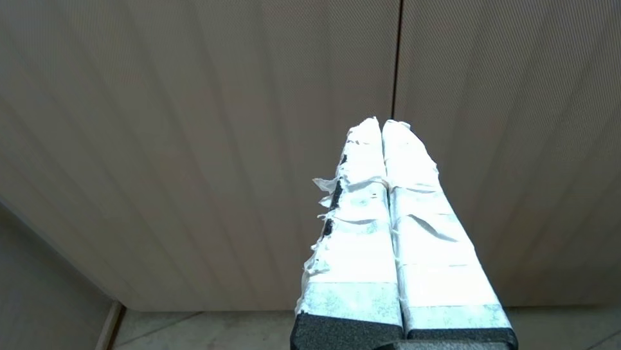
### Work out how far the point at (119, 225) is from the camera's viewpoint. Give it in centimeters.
Relative to the camera, the point at (119, 225) sits at a depth of 52.6 centimeters.

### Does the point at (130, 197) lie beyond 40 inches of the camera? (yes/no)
no

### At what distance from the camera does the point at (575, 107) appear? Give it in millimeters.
The point at (575, 107) sits 336 millimeters from the camera.

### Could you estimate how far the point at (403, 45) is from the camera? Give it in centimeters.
From where the picture was taken, the point at (403, 45) is about 29.8 centimeters away.

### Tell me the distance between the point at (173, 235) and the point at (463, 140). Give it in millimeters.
A straight line from the point at (173, 235) to the point at (463, 140) would be 366 millimeters long.

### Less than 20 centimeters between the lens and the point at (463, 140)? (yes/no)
no

